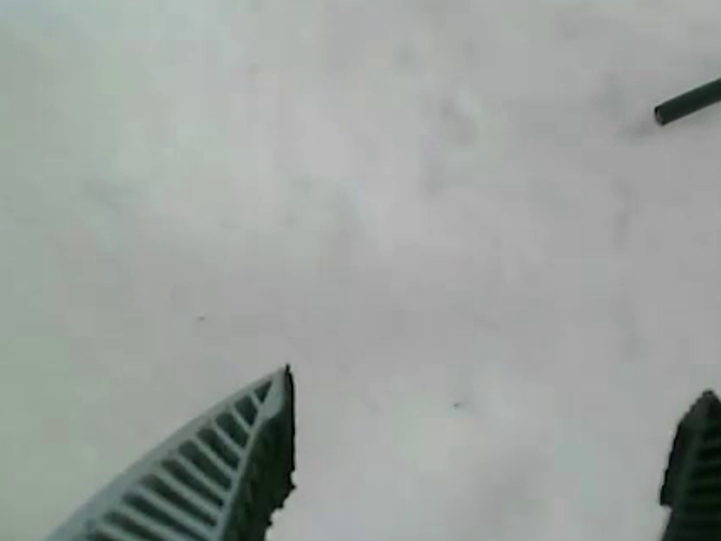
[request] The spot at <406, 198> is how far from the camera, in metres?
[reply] 0.158
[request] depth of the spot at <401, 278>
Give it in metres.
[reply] 0.158
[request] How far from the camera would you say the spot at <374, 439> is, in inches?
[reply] 6.3
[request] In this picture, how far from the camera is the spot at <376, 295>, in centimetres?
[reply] 15.9
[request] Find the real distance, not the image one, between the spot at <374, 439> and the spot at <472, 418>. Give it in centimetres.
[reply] 2.1
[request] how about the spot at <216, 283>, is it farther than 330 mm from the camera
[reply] no
